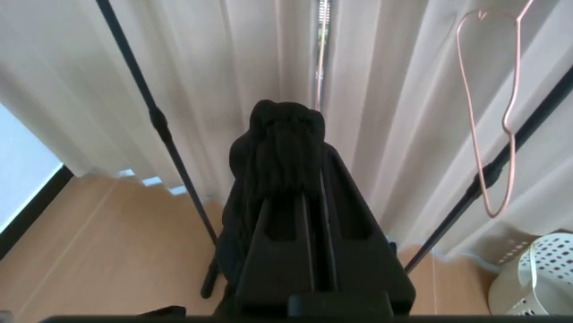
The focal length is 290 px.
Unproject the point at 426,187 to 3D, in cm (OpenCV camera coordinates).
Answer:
(45.3, 8.5, 93.8)

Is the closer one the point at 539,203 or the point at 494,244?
the point at 539,203

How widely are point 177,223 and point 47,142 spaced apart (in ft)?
2.449

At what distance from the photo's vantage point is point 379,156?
0.858 meters

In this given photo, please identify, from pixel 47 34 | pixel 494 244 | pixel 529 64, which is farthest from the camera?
pixel 494 244

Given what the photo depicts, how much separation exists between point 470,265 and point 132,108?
4.936 feet

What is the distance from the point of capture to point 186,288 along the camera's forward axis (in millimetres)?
1240

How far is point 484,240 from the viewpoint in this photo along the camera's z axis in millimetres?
1159

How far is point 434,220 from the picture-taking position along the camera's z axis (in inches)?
45.88

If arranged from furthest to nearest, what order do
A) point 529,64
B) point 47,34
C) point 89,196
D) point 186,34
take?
1. point 89,196
2. point 47,34
3. point 186,34
4. point 529,64

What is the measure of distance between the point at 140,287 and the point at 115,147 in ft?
2.103

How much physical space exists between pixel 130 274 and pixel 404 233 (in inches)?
47.13

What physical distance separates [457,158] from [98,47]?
1.079m

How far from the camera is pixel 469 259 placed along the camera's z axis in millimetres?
1258

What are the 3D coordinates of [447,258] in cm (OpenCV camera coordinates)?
(69.6, 41.9, 125.2)

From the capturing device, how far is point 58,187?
5.222 feet

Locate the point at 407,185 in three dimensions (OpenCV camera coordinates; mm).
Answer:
(421, 81, 1006)

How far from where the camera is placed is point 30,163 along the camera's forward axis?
1.437 metres

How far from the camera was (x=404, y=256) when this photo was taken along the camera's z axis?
1.285 meters

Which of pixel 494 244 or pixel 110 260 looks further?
pixel 110 260

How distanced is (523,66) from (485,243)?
85.0cm

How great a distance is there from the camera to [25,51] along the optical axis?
97.1 cm

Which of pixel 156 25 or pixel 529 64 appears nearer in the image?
pixel 529 64
